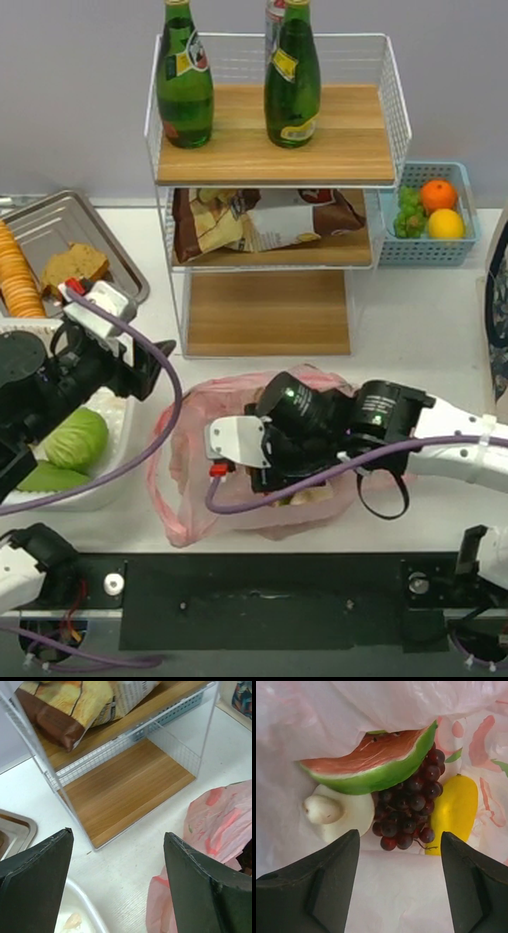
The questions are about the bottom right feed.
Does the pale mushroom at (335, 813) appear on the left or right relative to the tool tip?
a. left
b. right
a. left

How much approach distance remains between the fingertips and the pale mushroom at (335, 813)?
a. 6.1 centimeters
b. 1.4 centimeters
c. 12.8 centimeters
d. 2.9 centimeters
a. 6.1 centimeters

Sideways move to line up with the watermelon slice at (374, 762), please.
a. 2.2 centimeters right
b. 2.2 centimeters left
b. 2.2 centimeters left

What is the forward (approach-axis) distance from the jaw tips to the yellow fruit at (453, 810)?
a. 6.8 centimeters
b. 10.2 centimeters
b. 10.2 centimeters

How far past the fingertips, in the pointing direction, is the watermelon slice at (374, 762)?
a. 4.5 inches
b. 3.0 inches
b. 3.0 inches

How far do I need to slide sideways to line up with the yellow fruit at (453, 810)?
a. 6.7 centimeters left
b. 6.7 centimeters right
b. 6.7 centimeters right

